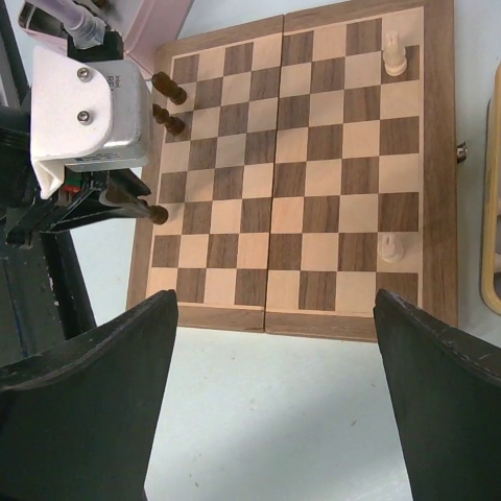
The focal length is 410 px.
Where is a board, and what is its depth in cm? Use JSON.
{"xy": [294, 157], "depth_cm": 34.3}
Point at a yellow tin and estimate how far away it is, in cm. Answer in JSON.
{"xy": [490, 188], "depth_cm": 27.2}
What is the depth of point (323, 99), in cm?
34.2
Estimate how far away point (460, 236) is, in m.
0.308
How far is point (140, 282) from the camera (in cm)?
38.0
